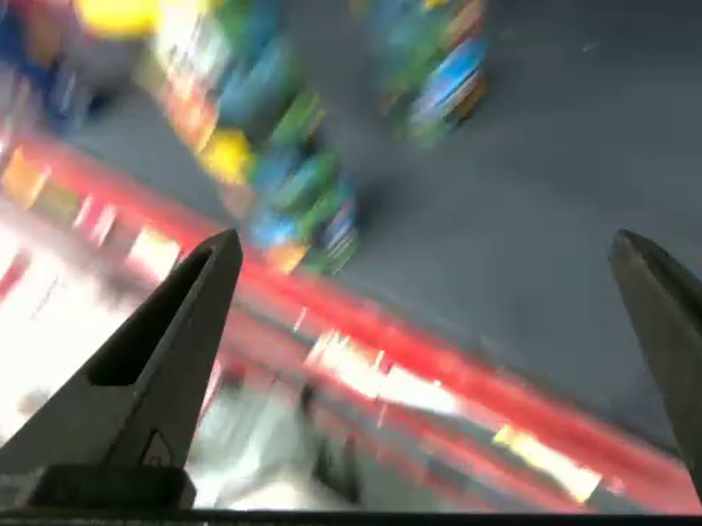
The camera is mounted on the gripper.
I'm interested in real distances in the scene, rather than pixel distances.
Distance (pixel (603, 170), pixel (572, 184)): 27 mm.
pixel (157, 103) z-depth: 495 mm.
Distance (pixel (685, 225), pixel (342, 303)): 237 mm.
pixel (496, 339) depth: 294 mm.
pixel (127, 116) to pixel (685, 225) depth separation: 184 mm.
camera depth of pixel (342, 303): 332 mm.
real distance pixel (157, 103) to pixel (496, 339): 405 mm.
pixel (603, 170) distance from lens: 342 mm.
